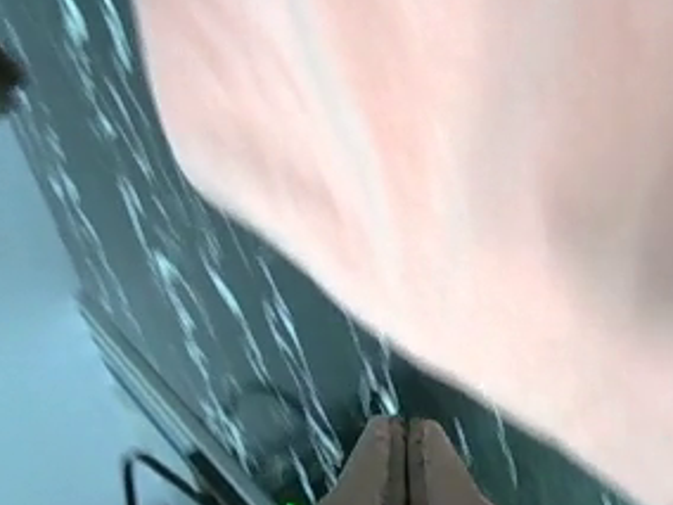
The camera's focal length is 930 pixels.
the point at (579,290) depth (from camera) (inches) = 6.7
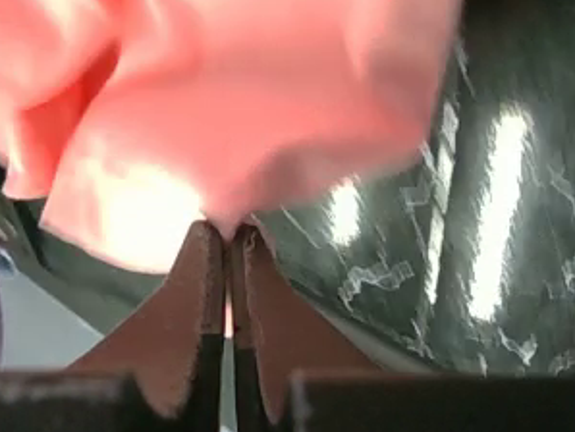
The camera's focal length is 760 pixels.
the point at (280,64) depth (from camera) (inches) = 7.0
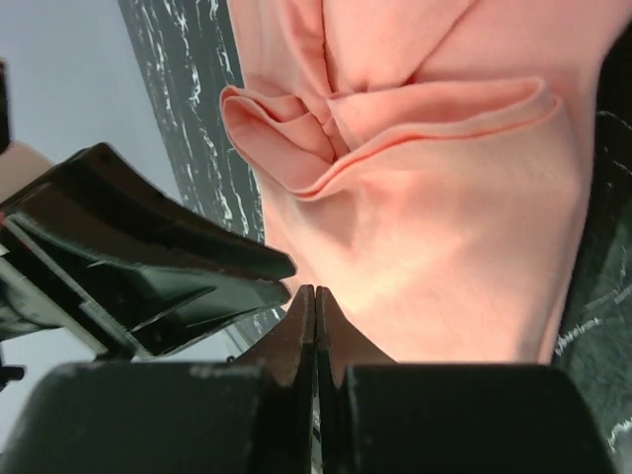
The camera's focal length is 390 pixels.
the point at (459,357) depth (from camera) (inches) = 7.0
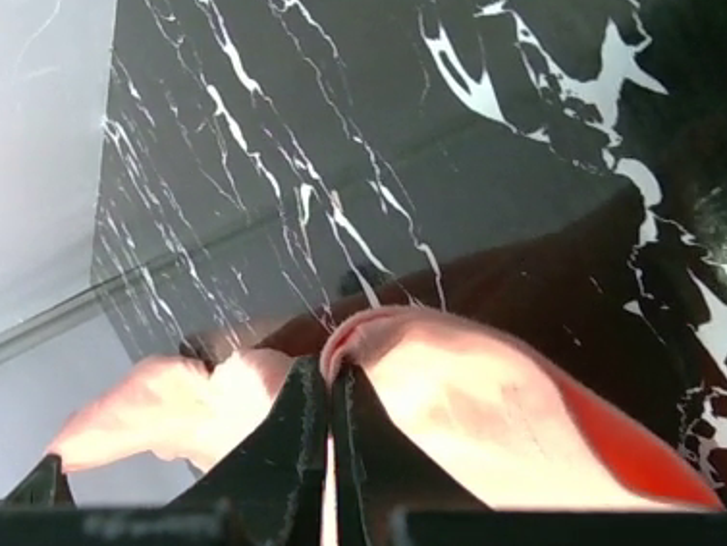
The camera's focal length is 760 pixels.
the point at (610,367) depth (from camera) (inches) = 6.5
